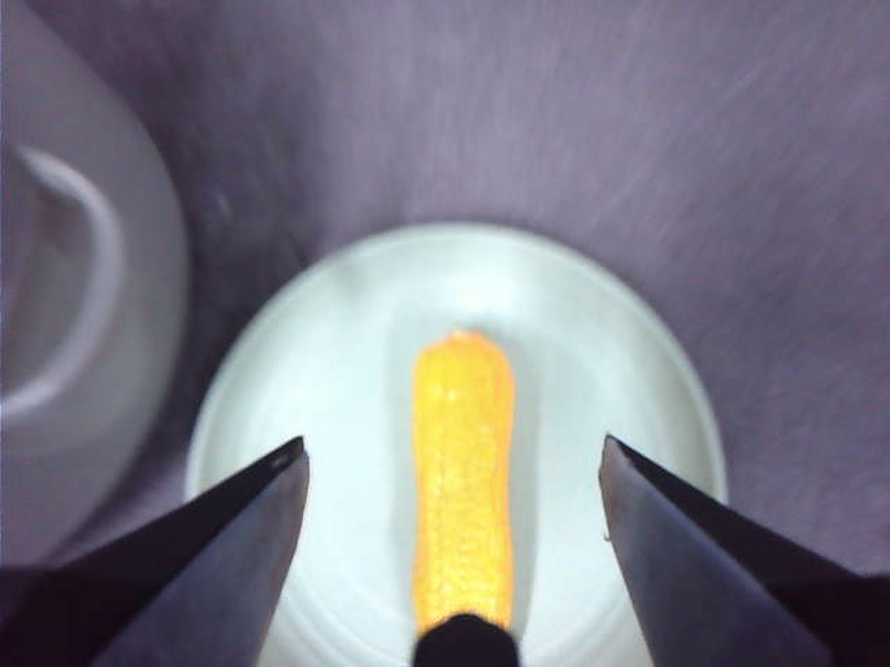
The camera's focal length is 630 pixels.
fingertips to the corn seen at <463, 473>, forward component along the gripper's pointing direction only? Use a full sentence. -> The fingertips would draw level with the corn seen at <463, 473> after a forward move of 74mm.
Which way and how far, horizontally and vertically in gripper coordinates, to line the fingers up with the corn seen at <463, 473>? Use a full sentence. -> The alignment correction needed for the corn seen at <463, 473> in the gripper's frame is 3mm right and 55mm down.
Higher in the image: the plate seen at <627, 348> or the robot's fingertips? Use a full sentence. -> In the image, the plate seen at <627, 348> appears higher than the robot's fingertips.
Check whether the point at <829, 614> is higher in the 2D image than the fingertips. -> No.
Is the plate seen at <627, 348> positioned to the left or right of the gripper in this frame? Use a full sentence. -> Aligning the TCP with the plate seen at <627, 348> requires a shift to the right.
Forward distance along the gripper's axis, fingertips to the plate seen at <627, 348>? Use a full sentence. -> To be level with the plate seen at <627, 348>, the gripper must still advance 119mm.
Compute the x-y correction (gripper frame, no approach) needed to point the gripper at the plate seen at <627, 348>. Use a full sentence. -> To line the gripper up with the plate seen at <627, 348> in its own frame, it should move 70mm right and 26mm down.
